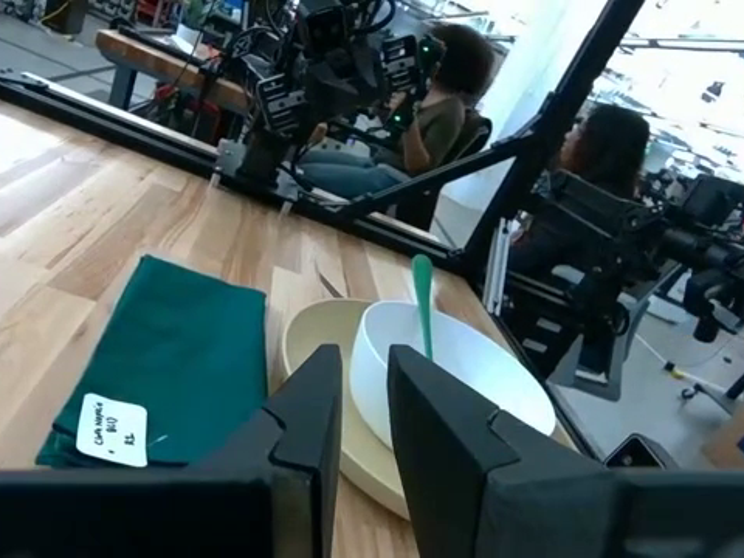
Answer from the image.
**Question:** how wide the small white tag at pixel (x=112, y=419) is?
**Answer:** approximately 33 millimetres

